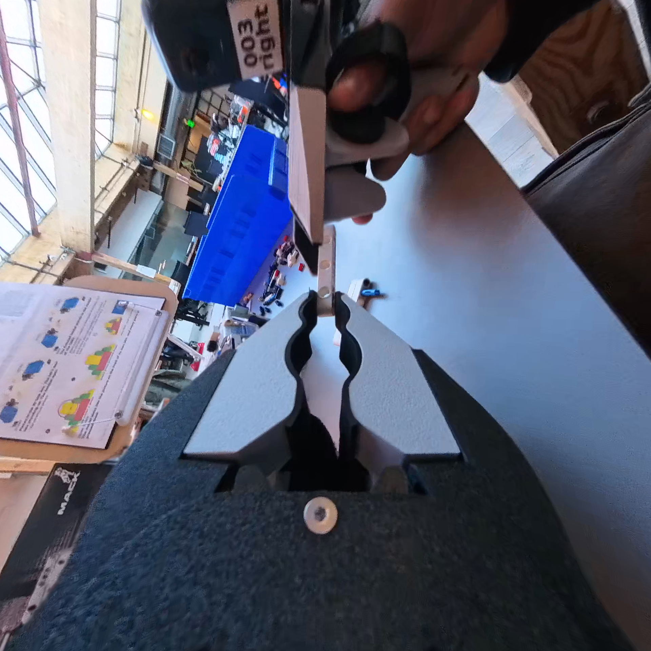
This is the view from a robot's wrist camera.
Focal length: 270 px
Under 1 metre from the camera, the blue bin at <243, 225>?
yes

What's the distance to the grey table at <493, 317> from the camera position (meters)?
0.123

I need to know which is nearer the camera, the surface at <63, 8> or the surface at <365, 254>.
surface at <365, 254>

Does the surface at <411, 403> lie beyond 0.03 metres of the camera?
yes

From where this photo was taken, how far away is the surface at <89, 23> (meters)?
3.461

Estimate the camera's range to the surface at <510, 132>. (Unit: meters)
1.018

